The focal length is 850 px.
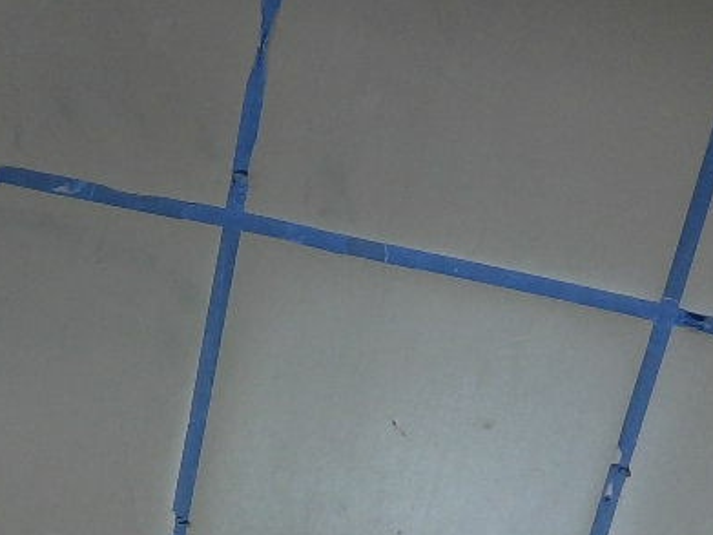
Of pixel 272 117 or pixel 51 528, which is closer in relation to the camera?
pixel 272 117

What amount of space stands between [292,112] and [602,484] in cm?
26.9

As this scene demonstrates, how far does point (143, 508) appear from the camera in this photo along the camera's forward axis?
0.483 m

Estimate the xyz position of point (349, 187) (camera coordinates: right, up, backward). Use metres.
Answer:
(-0.004, 0.042, -0.451)

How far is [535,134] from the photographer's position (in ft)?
1.465

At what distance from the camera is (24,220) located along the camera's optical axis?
455 mm

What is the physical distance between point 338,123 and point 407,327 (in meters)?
0.115

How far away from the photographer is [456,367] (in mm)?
467

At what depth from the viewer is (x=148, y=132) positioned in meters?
0.447

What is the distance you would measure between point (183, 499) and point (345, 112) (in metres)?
0.237

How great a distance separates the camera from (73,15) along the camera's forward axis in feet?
1.435

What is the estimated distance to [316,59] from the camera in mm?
441

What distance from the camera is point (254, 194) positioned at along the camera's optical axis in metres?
0.452

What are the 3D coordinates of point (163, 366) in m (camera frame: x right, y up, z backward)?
(-0.108, -0.055, -0.468)

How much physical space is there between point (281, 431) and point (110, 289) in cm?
12.4

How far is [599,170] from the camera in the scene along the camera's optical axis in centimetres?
45.0

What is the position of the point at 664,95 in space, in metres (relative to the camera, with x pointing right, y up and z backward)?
(0.157, 0.087, -0.443)

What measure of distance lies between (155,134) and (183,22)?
0.058 metres

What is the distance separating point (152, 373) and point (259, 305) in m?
0.073

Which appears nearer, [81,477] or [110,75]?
[110,75]
